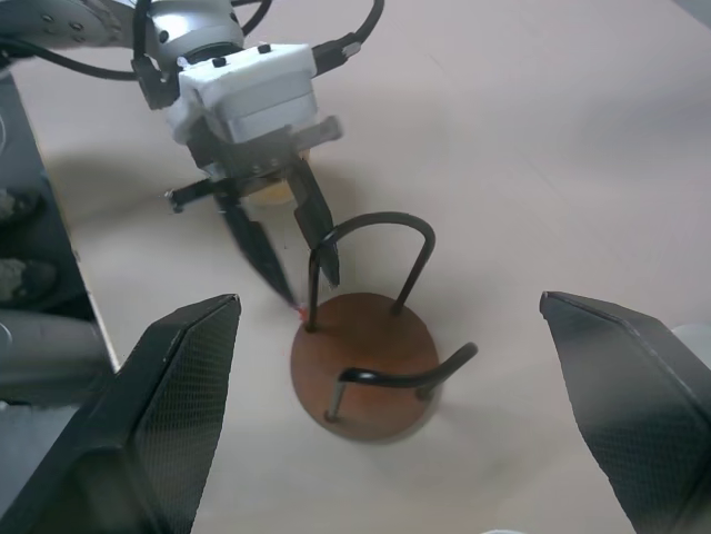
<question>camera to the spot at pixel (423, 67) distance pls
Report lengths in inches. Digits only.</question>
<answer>18.0</answer>
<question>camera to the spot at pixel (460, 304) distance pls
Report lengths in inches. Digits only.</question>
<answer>13.1</answer>
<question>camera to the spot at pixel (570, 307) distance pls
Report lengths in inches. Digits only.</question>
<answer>3.5</answer>
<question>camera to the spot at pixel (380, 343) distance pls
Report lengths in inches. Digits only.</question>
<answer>12.3</answer>
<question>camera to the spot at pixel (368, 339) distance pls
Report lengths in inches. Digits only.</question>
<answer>12.3</answer>
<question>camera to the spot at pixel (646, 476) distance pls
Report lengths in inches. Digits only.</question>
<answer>2.7</answer>
